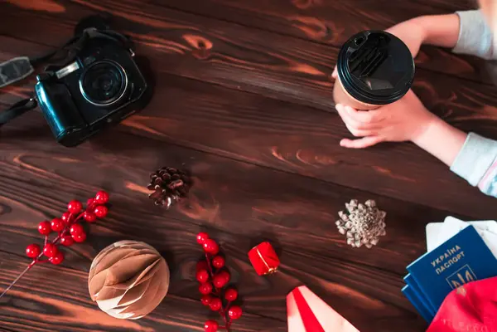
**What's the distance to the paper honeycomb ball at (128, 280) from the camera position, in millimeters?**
691

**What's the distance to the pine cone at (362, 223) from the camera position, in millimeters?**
749

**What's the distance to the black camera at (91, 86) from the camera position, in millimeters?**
739

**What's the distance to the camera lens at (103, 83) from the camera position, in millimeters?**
742

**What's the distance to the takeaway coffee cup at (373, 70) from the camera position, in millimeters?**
653

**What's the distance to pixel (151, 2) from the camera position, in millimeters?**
804

